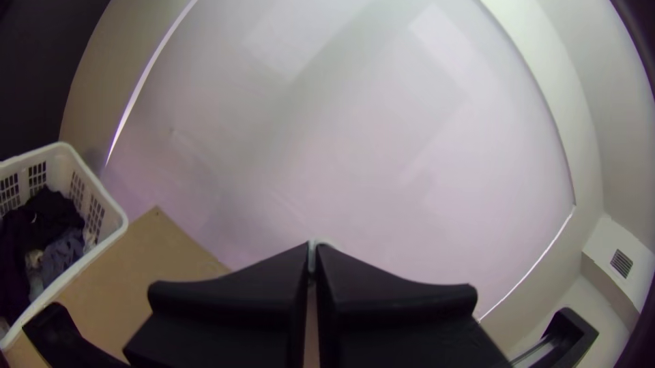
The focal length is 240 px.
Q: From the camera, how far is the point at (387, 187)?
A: 69.0 cm
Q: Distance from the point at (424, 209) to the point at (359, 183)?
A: 24.2 cm
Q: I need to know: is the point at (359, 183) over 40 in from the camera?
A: No
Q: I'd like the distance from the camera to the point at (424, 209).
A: 70.7 cm
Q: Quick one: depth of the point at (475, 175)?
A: 66.3 cm
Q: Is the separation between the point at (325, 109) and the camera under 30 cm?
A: No
